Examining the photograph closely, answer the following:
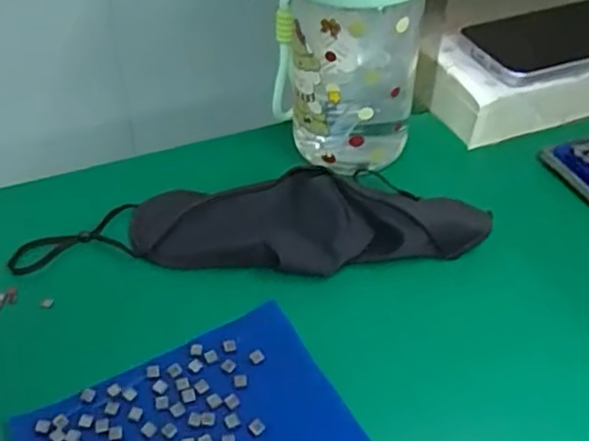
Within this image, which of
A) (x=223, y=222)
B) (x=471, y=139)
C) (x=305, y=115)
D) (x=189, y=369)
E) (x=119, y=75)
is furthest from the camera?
(x=119, y=75)

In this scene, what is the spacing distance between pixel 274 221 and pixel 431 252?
0.096m

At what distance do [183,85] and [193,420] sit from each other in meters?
0.560

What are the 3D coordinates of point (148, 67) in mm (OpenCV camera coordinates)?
(-177, -187, 767)

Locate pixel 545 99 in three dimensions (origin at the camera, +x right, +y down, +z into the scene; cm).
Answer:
(18.1, -8.9, 48.8)

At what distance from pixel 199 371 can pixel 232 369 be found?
18 mm

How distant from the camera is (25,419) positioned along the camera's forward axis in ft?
1.055

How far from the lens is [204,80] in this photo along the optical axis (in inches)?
32.04

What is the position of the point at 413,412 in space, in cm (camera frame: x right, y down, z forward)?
(6.8, 11.1, 40.0)

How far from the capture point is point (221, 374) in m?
0.348

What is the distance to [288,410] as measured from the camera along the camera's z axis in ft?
1.096

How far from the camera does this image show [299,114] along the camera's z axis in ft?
1.456

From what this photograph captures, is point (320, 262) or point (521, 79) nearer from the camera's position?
point (320, 262)

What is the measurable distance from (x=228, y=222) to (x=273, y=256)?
0.034m

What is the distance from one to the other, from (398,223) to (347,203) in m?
0.033

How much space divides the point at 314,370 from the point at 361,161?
0.180m

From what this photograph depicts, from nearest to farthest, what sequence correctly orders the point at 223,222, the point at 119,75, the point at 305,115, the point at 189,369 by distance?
the point at 189,369
the point at 223,222
the point at 305,115
the point at 119,75

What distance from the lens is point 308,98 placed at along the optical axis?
1.400 ft

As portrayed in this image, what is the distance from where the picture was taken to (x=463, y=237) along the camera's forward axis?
399 mm

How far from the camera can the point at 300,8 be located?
0.388 meters

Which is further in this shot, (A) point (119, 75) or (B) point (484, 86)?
(A) point (119, 75)

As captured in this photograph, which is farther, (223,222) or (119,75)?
(119,75)

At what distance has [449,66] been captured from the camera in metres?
0.488
